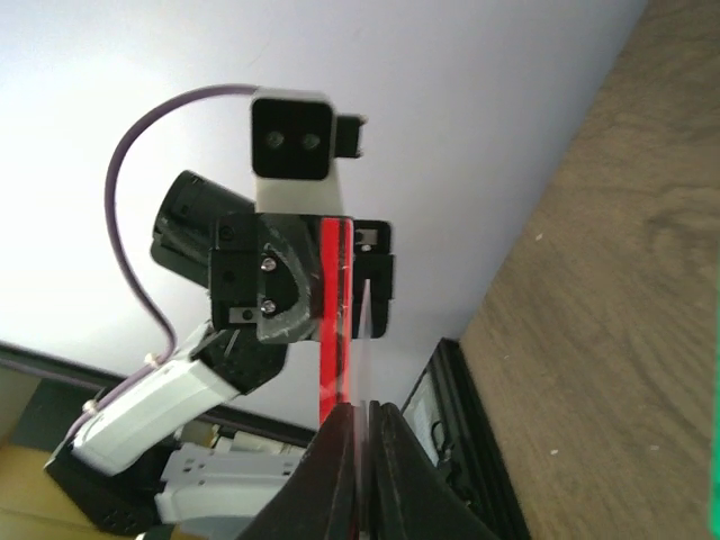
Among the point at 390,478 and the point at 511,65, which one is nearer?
the point at 390,478

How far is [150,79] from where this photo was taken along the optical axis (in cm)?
56.3

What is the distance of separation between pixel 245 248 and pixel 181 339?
578 mm

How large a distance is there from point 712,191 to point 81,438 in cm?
57.3

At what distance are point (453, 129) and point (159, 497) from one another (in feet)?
1.855

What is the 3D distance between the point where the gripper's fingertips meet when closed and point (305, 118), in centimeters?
16.7

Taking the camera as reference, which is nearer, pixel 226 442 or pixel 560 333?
pixel 560 333

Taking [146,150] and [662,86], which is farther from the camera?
[146,150]

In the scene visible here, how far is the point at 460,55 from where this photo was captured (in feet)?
1.867

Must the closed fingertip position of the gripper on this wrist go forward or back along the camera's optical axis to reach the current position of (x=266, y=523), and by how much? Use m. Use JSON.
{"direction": "back", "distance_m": 0.044}

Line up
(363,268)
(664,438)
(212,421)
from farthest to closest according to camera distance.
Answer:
(212,421) > (664,438) > (363,268)

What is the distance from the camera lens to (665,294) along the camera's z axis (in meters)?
0.341

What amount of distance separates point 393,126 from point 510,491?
468 mm

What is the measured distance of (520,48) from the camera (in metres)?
0.566

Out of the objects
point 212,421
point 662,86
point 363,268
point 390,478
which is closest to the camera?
point 390,478

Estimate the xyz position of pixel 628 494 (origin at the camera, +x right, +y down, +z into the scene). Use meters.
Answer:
(0.197, 0.163, 0.316)

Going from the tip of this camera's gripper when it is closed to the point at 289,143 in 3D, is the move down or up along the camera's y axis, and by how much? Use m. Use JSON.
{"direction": "up", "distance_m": 0.099}

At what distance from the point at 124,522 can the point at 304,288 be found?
42.0cm

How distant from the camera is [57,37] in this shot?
0.538 m

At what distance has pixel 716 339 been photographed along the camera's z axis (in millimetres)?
291

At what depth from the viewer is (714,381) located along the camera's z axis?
0.282 meters

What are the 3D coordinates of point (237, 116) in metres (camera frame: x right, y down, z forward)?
(-0.159, -0.204, 0.582)

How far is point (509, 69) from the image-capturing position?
1.891 ft

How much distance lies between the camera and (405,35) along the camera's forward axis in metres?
0.559

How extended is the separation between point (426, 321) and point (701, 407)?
47.4 centimetres

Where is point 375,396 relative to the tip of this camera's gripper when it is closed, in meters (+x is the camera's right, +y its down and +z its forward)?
(0.031, 0.204, 0.730)

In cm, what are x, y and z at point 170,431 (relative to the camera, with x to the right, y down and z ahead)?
(-17.0, 14.7, 39.7)
